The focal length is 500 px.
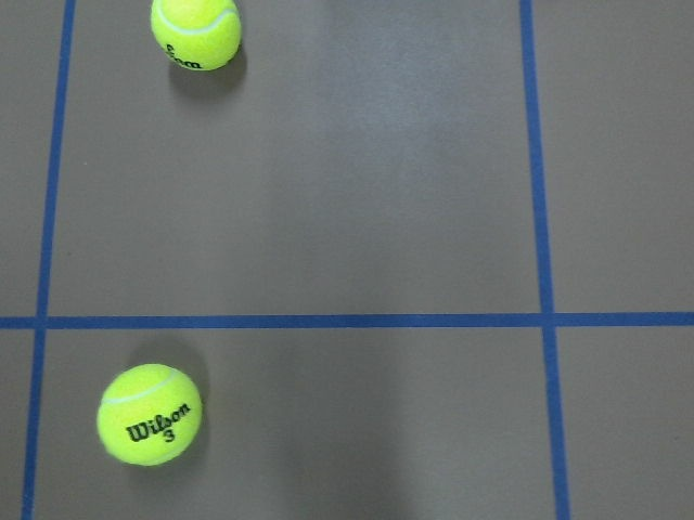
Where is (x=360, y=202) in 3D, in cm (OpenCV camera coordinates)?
(1.1, -4.5, 40.0)

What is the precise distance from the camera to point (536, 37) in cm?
40.5

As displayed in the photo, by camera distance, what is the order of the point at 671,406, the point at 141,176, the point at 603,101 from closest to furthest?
the point at 671,406
the point at 603,101
the point at 141,176

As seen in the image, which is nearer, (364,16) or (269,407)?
(269,407)

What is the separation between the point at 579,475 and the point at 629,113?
275 millimetres

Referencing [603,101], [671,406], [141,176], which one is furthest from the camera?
[141,176]

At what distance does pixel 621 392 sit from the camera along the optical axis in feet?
1.184

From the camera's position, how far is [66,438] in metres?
0.396

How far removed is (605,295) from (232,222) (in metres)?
0.293

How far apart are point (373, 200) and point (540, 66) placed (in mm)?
172

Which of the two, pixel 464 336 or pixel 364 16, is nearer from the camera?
pixel 464 336

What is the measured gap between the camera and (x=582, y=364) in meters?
0.366

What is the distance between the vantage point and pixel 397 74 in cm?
41.2

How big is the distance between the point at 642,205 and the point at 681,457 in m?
0.184

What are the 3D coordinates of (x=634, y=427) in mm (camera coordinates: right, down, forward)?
(206, 121, 357)

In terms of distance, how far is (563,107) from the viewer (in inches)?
15.52

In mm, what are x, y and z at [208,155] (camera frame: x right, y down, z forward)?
(-116, -86, 418)

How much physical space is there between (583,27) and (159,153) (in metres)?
0.363

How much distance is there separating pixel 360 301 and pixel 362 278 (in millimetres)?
18

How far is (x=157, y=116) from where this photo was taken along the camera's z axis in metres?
0.428

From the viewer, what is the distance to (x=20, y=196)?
43.0 cm

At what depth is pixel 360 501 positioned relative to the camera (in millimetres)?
368

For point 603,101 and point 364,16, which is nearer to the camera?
point 603,101
